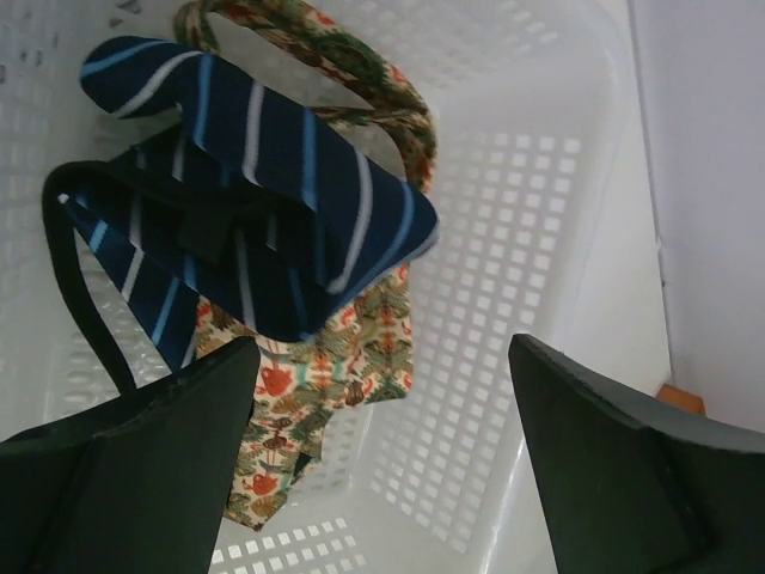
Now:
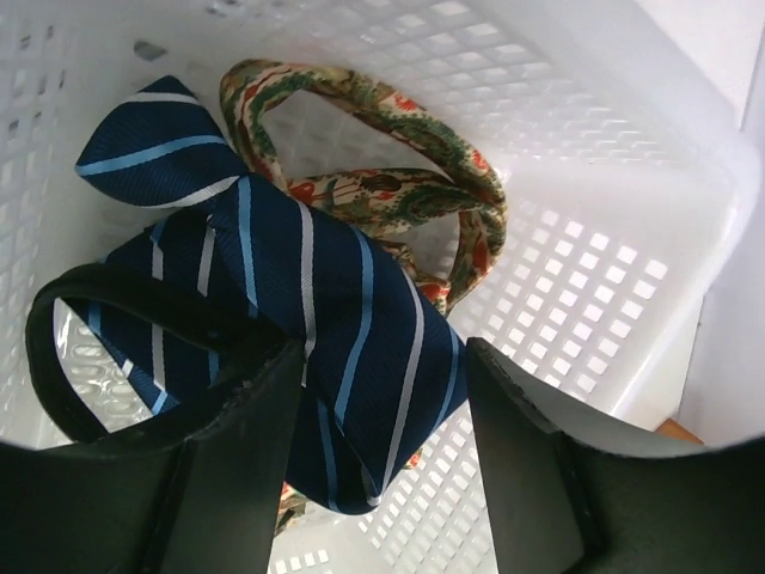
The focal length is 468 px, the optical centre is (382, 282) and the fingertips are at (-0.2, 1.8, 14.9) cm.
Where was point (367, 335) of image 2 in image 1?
[314, 176]
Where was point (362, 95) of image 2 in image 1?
[289, 8]
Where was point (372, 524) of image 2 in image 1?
[384, 481]
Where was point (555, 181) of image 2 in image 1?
[476, 103]
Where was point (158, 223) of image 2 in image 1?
[142, 141]
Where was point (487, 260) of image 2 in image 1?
[427, 165]
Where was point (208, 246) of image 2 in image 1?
[180, 149]
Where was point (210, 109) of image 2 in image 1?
[164, 37]
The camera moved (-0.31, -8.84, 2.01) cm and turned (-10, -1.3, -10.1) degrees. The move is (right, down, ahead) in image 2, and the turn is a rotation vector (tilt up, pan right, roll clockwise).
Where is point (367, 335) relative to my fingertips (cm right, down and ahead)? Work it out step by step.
Match in image 1: (314, 176)
Lens distortion: small
Without the rotation = (314, 176) rotated by (10, 1.3, 10.1) degrees = (349, 76)
Shift in y = 76 - 335 = -259 px
Pixels from centre = 76 - 282 = -206 px
Depth = (focal length × move down - pixels from centre × move ahead) / shift = (468 × (-8.84) - (-206) × 2.01) / (-259) = (-4137.12 - (-414.06)) / (-259) = -3723.06 / (-259) = 14.4 cm
Right of the camera = (x - centre x) × depth / focal length = (367 - 382) × 14.4 / 468 = -0.5 cm
Down from the camera = (y - centre y) × depth / focal length = (335 - 282) × 14.4 / 468 = 1.6 cm
Offset = (right, down, depth) - fingertips = (-0.5, 1.6, 14.4) - (-0.2, 1.8, 14.9) = (-0.3, -0.2, -0.5) cm
Between the fingers? yes
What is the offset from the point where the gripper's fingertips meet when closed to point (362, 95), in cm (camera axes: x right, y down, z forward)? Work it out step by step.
Match in image 1: (289, 8)
Lens distortion: small
Without the rotation = (289, 8) rotated by (10, 1.3, 10.1) degrees = (352, -128)
Shift in y = -128 - 95 = -223 px
Pixels from centre = -128 - 282 = -410 px
Depth = (focal length × move down - pixels from centre × move ahead) / shift = (468 × (-8.84) - (-410) × 2.01) / (-223) = (-4137.12 - (-824.1)) / (-223) = -3313.02 / (-223) = 14.9 cm
Right of the camera = (x - centre x) × depth / focal length = (362 - 382) × 14.9 / 468 = -0.6 cm
Down from the camera = (y - centre y) × depth / focal length = (95 - 282) × 14.9 / 468 = -6.0 cm
Offset = (right, down, depth) - fingertips = (-0.6, -6.0, 14.9) - (-0.2, 1.8, 14.9) = (-0.4, -7.8, 0.0) cm
Between the fingers? no
